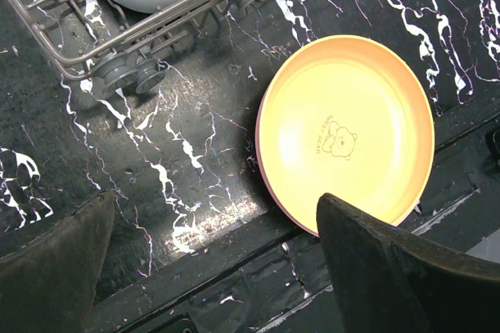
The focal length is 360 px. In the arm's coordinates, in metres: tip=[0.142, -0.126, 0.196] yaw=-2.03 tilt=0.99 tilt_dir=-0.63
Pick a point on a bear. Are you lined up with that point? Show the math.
Bear: pixel (344, 139)
Spot straight below the gripper: (165, 193)
Error right in the image ≈ 0.181 m
Error up in the image ≈ 0.056 m
Image right, in the arm's axes = (cos(yaw), sin(yaw)) = (cos(-2.03), sin(-2.03)) = (-0.443, -0.896)
Image up, in the arm's axes = (-sin(yaw), cos(yaw)) = (0.896, -0.443)
Move = error right × image right + error up × image up = 0.181 × (-0.443, -0.896) + 0.056 × (0.896, -0.443) = (-0.030, -0.187) m
Target = tip + move = (0.142, -0.126) + (-0.030, -0.187) = (0.112, -0.313) m
Distance to move = √((-0.030)² + (-0.187)²) = 0.189 m
Lined up (within 0.02 m)? 0.189 ≥ 0.02, so no
